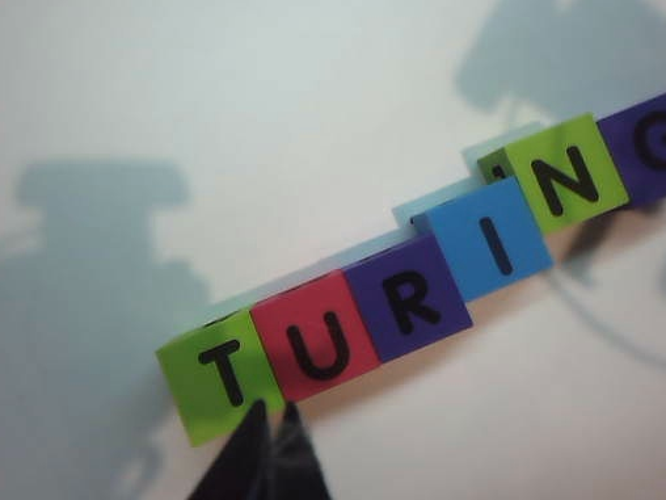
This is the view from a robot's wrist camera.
how wide the light blue block @ x=487, y=234 is?
A: 5.0 cm
B: 9.2 cm
-> A
How far away does the purple block @ x=662, y=155 sit from the point where this was shot?
A: 30.8 cm
B: 59.6 cm
-> A
